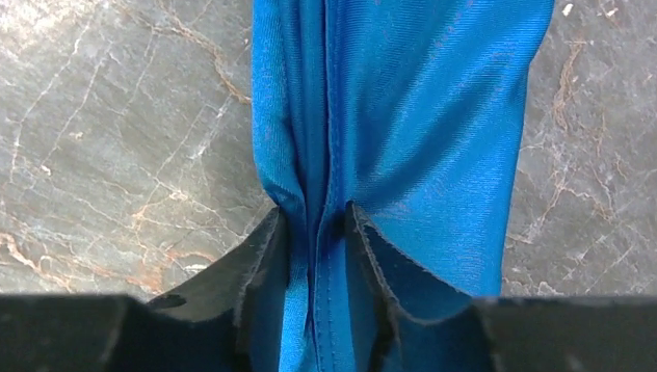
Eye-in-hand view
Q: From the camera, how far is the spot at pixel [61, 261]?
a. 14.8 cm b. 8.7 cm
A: a
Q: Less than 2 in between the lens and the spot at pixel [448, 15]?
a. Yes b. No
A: b
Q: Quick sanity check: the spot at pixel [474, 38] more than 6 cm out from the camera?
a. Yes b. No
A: a
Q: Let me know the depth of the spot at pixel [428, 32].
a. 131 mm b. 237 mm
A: a
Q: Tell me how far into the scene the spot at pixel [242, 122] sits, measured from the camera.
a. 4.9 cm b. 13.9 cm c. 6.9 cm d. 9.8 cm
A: b
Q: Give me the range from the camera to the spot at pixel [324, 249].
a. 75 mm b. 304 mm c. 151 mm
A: c
